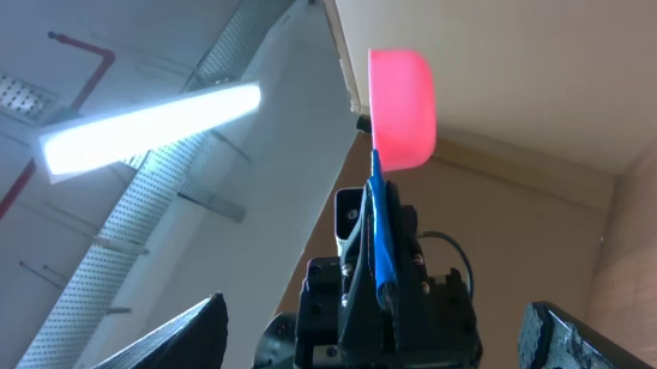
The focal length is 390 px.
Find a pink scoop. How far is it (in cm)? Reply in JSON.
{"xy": [403, 110], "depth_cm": 20.4}
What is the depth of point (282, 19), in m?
2.653
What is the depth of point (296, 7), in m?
2.770
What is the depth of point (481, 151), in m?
1.112
